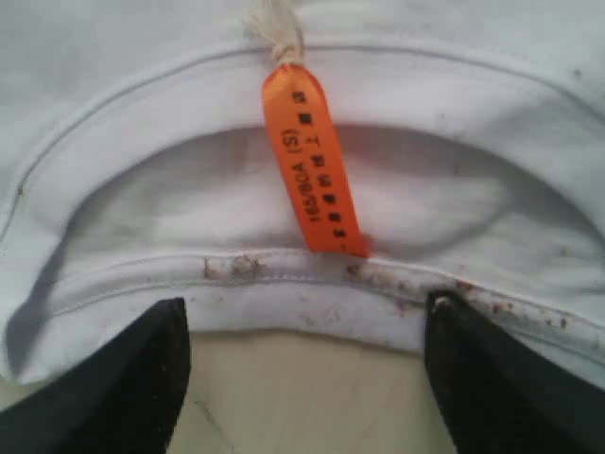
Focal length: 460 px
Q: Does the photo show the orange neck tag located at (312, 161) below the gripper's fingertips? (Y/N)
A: N.
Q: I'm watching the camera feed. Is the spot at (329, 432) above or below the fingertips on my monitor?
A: In the camera image, the spot at (329, 432) is below the fingertips.
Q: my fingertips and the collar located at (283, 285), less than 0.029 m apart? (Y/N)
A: Y.
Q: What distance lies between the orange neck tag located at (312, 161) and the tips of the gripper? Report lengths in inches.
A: Something like 1.8 in.
